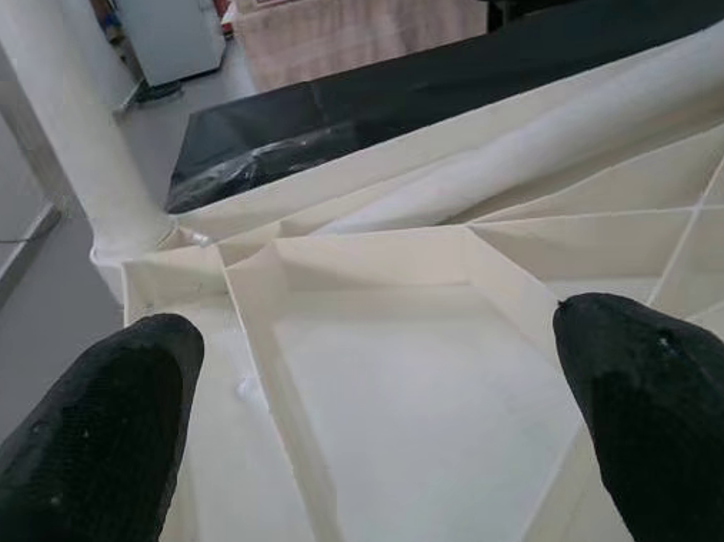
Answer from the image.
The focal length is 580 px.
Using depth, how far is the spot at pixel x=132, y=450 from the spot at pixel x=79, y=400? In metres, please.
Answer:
about 0.009 m
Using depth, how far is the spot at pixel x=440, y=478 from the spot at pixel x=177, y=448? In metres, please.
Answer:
about 0.142 m
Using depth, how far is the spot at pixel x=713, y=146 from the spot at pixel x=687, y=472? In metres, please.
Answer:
about 0.293 m
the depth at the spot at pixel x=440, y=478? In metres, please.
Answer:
about 0.209 m
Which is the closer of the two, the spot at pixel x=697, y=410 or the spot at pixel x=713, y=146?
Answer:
the spot at pixel x=697, y=410
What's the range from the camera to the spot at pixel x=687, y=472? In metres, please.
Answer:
about 0.069 m
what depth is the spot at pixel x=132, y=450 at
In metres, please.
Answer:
about 0.073 m
